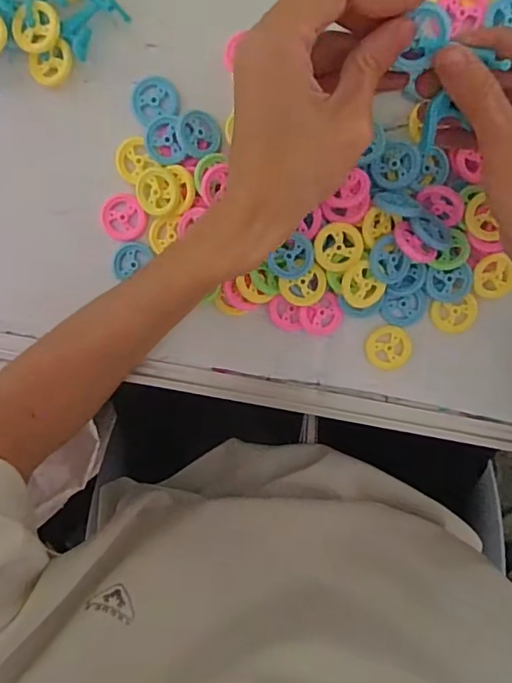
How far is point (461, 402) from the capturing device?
0.364 m

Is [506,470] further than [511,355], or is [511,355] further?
[506,470]

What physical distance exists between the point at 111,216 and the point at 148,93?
0.260ft

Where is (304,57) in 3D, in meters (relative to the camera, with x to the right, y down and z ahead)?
(0.021, -0.121, 0.222)

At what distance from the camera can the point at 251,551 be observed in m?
0.357

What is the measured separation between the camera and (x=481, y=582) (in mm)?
344

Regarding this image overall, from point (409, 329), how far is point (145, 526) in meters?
0.225

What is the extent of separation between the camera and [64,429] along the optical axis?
0.321 m

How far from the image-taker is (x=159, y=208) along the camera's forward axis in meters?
0.332

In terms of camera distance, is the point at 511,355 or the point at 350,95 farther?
the point at 511,355

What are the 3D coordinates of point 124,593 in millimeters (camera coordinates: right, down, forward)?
(-77, 147, 303)

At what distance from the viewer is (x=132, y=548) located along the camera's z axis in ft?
1.101

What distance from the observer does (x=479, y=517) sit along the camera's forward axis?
52.3cm

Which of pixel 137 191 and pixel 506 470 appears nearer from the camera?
pixel 137 191

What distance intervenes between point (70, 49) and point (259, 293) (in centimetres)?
18.6

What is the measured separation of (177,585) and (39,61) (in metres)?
0.334

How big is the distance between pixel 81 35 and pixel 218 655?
36.7 centimetres

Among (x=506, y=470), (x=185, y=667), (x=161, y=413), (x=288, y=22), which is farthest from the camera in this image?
(x=506, y=470)

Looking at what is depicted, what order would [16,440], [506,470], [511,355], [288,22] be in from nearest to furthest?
[288,22], [16,440], [511,355], [506,470]

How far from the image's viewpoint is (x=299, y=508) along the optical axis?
413 millimetres

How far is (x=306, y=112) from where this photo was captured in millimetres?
229

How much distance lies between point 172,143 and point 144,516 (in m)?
0.254

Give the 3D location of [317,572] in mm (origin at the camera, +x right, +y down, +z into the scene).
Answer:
(41, 155, 349)
